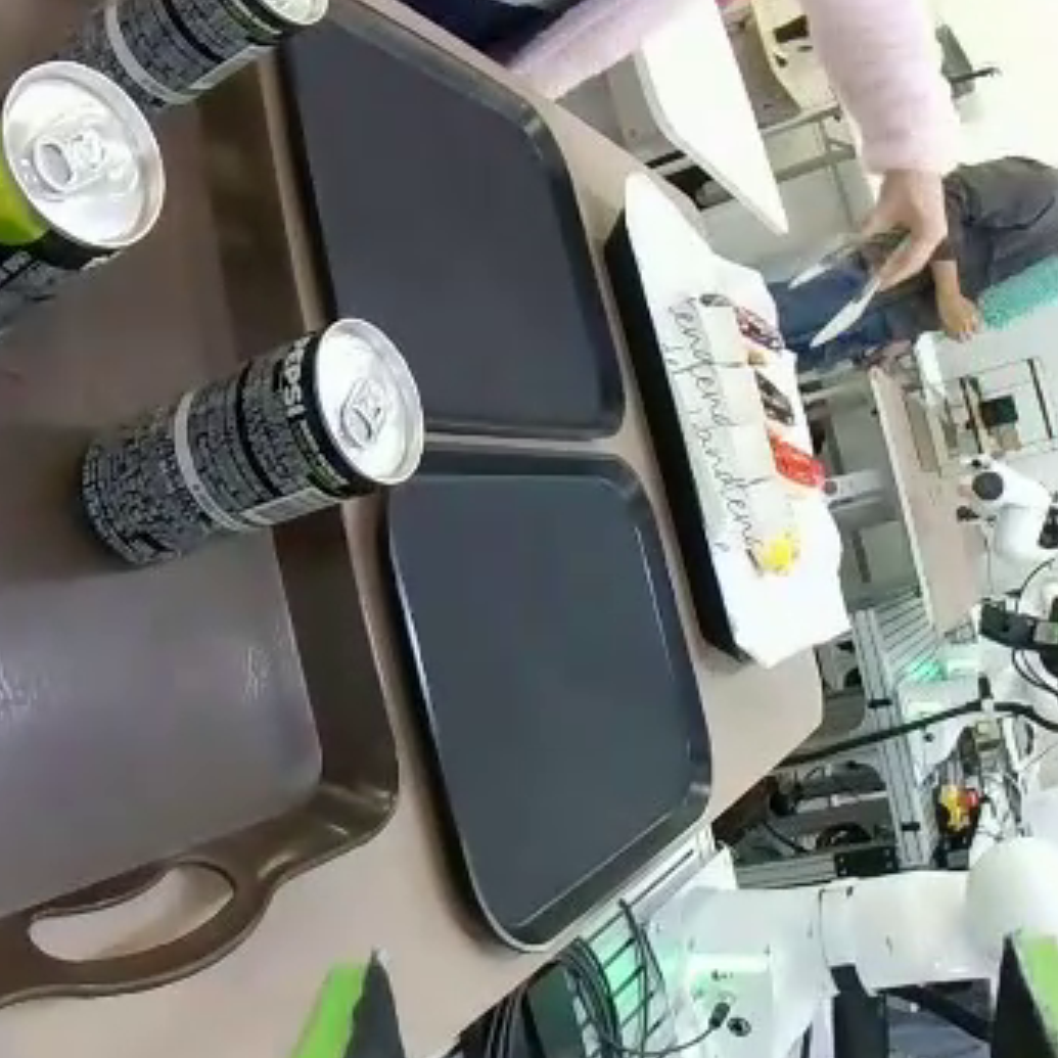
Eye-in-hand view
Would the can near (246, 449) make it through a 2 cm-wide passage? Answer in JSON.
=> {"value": false}
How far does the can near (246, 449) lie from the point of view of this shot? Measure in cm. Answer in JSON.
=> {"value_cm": 31.2}
